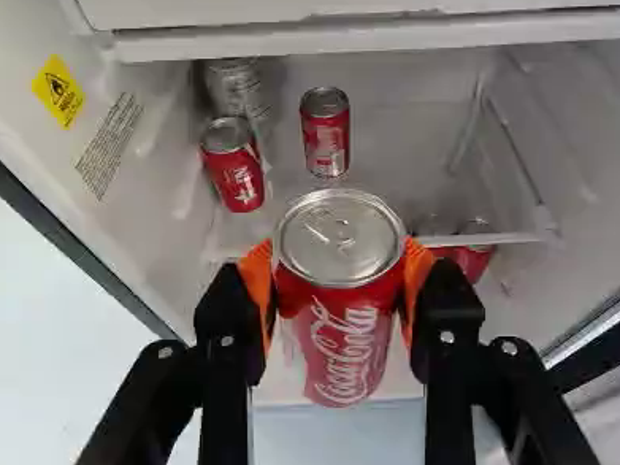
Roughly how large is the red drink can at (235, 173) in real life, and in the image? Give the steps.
Real span: about 10.9 cm
Endpoints: (219, 118), (247, 210)
Span in pixels = sqrt((247 - 219)^2 + (210 - 118)^2) = 96 px
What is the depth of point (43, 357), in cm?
71.5
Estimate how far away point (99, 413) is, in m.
0.652
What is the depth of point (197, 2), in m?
0.215
